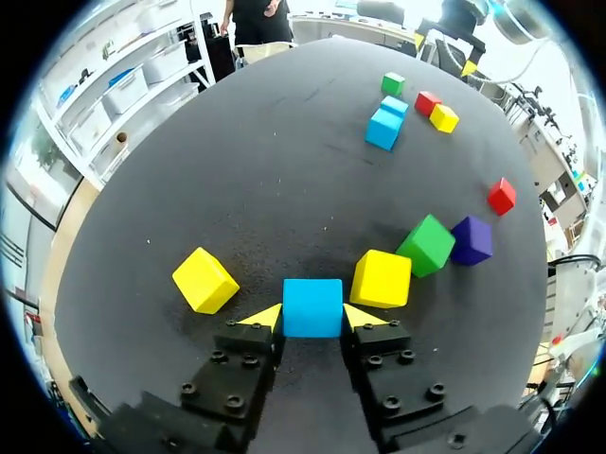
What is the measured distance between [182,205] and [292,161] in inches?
4.53

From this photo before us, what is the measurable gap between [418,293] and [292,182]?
142mm

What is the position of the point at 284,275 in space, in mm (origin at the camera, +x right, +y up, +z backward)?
(-20, -32, -139)

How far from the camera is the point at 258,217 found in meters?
0.157

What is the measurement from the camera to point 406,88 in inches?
10.97

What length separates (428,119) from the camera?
9.18 inches

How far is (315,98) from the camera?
235 millimetres

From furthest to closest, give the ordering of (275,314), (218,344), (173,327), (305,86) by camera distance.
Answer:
(305,86) > (173,327) > (275,314) > (218,344)

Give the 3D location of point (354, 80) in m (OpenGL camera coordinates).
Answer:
(0.075, 0.264, -0.271)

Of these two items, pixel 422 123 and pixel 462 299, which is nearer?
pixel 462 299

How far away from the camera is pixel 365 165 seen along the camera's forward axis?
18.3 centimetres

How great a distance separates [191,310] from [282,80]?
34.7 cm

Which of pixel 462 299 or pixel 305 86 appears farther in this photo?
pixel 305 86

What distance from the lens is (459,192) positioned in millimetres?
176

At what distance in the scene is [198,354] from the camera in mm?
110

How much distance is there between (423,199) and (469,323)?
0.127 metres

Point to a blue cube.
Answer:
(312, 306)

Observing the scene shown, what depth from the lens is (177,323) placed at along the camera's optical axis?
0.118 metres
